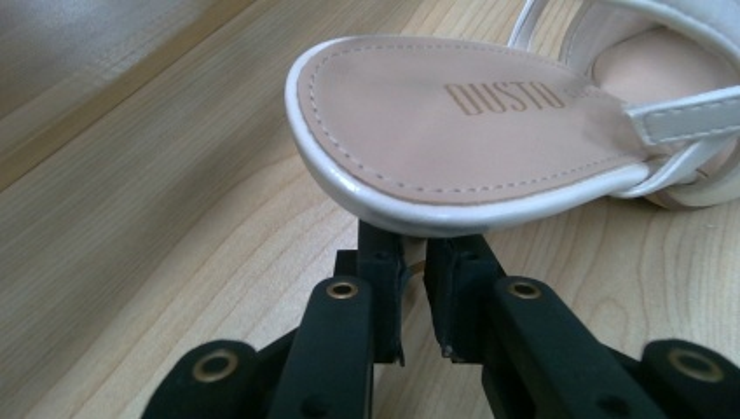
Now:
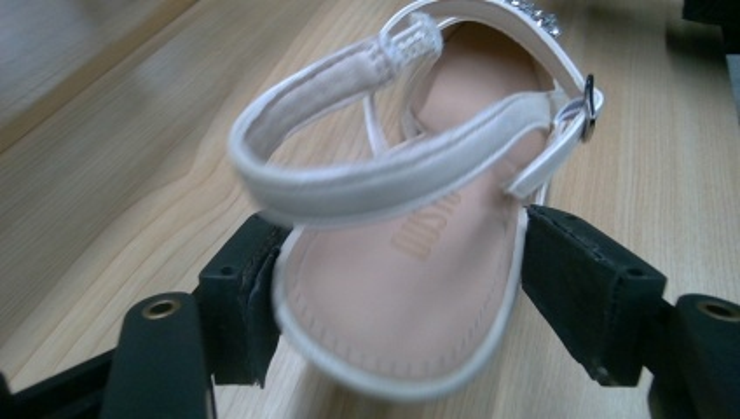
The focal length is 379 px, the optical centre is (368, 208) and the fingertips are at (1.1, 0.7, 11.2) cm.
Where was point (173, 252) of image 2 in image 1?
[288, 243]
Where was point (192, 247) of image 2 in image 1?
[310, 238]
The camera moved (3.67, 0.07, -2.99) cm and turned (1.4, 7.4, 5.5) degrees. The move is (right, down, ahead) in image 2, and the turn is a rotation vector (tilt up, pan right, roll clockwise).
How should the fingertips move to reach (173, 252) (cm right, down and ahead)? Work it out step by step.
Match in image 1: (288, 243)
Lens distortion: small
Without the rotation = (288, 243) rotated by (-1.4, -7.4, -5.5) degrees = (239, 264)
Disparity in x = 239 - 173 = 66 px
Pixels from centre = 239 - 368 = -129 px
Depth = (focal length * move right - pixels from centre * move ahead) / disparity = (379 * 3.67 - (-129) * (-2.99)) / 66 = (1390.93 - 385.71) / 66 = 1005.22 / 66 = 15.2 cm
Right of the camera = (x - centre x) * depth / focal length = (173 - 368) * 15.2 / 379 = -7.8 cm
Down from the camera = (y - centre y) * depth / focal length = (252 - 208) * 15.2 / 379 = 1.8 cm
Offset = (right, down, depth) - fingertips = (-7.8, 1.8, 15.2) - (1.1, 0.7, 11.2) = (-8.9, 1.1, 4.0) cm
Between the fingers? no
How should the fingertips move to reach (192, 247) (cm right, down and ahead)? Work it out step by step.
Match in image 1: (310, 238)
Lens distortion: small
Without the rotation = (310, 238) rotated by (-1.4, -7.4, -5.5) degrees = (262, 256)
Disparity in x = 262 - 192 = 70 px
Pixels from centre = 262 - 368 = -106 px
Depth = (focal length * move right - pixels from centre * move ahead) / disparity = (379 * 3.67 - (-106) * (-2.99)) / 70 = (1390.93 - 316.94) / 70 = 1073.99 / 70 = 15.3 cm
Right of the camera = (x - centre x) * depth / focal length = (192 - 368) * 15.3 / 379 = -7.1 cm
Down from the camera = (y - centre y) * depth / focal length = (247 - 208) * 15.3 / 379 = 1.6 cm
Offset = (right, down, depth) - fingertips = (-7.1, 1.6, 15.3) - (1.1, 0.7, 11.2) = (-8.2, 0.9, 4.1) cm
Between the fingers? no
